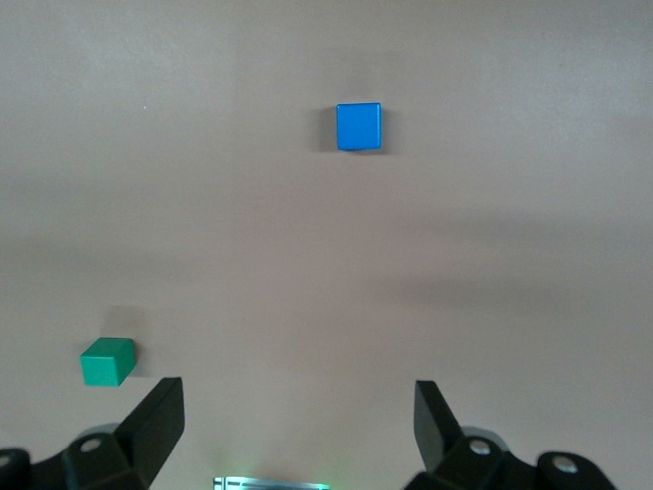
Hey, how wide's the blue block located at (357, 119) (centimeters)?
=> 4.9 cm, roughly.
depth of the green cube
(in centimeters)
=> About 53.8 cm from the camera.
